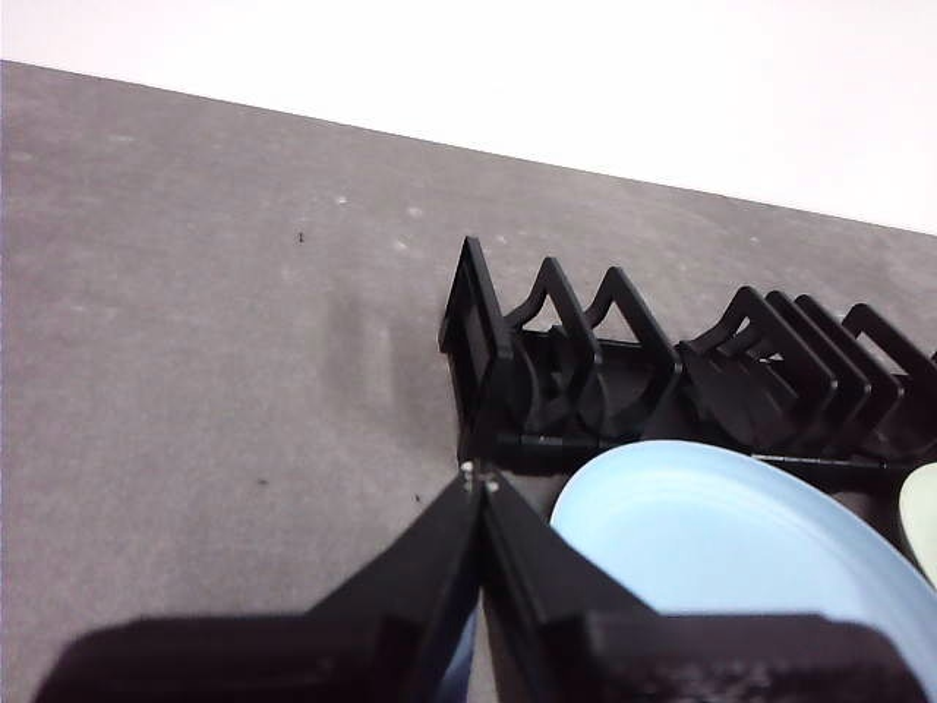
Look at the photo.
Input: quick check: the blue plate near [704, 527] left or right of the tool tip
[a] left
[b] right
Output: b
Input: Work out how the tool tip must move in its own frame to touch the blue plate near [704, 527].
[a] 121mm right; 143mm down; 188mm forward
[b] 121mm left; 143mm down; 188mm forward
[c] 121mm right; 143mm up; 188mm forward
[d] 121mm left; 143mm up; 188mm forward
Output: a
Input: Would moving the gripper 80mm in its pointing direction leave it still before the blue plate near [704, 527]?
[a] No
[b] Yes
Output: b
